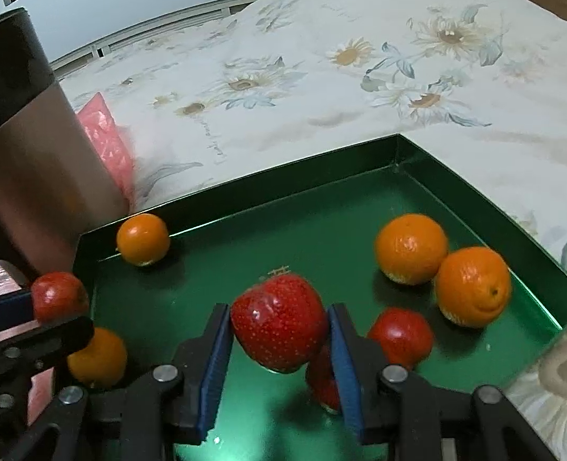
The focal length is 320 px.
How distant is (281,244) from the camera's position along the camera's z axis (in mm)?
234

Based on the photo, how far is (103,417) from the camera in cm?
6.1

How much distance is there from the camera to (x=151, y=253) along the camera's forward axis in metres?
0.220

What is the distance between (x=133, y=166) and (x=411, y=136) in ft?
1.032

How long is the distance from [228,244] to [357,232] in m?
0.096

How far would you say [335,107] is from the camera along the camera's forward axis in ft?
1.222

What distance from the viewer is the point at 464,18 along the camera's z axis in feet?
1.384

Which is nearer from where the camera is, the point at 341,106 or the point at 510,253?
the point at 510,253

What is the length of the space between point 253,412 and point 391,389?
0.337 ft

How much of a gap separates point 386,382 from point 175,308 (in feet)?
0.542

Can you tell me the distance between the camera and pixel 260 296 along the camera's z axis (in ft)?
0.351

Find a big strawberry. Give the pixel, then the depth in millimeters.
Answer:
[278, 328], 100 millimeters

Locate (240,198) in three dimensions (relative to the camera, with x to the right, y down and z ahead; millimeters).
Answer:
(-35, -26, 262)

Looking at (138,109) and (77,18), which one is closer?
(138,109)

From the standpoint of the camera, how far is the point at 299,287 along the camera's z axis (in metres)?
0.108

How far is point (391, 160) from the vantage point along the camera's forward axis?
0.289 m

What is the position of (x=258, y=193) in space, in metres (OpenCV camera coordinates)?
(-0.021, -0.030, 0.265)

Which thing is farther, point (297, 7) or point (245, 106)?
point (297, 7)
